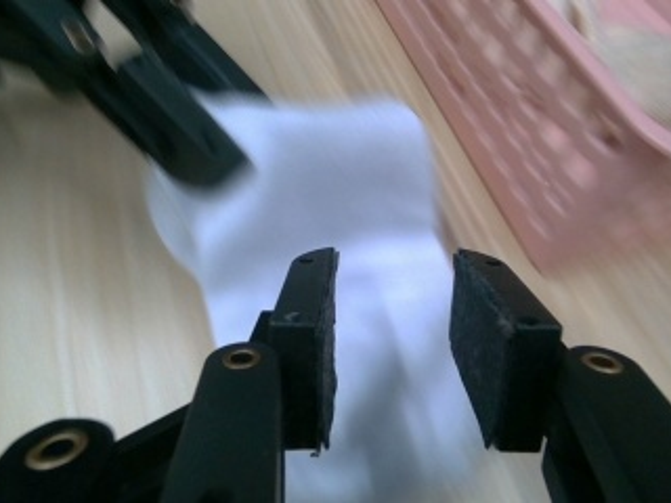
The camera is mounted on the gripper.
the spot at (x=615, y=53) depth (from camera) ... 20.7 cm
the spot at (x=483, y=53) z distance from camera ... 17.6 cm
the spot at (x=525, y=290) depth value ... 8.0 cm
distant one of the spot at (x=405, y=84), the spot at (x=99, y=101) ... the spot at (x=405, y=84)
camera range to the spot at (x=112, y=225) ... 19.0 cm
